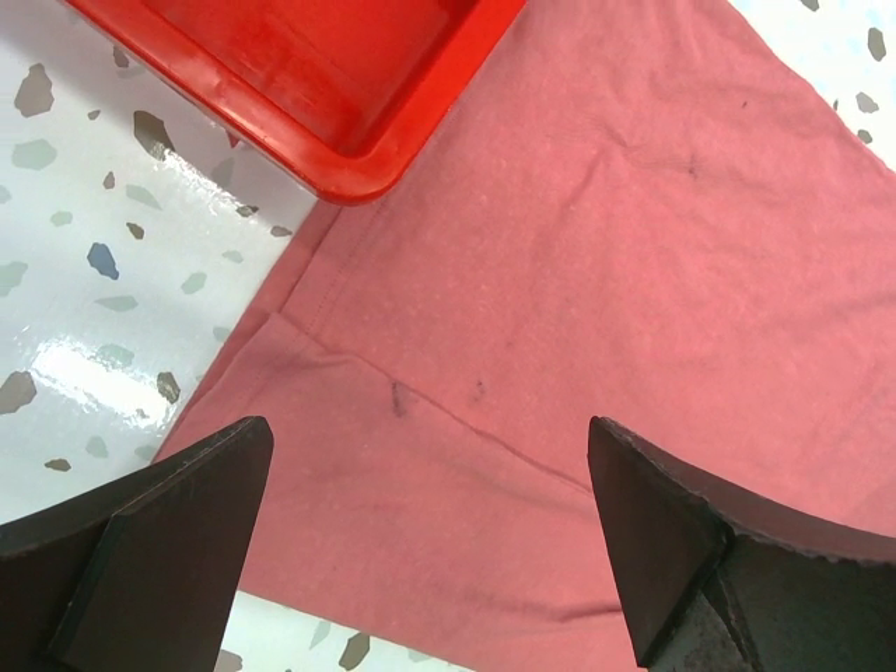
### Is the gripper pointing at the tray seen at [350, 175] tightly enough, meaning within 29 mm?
Nope

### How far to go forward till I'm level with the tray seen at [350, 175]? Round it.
Looks like 0.07 m.

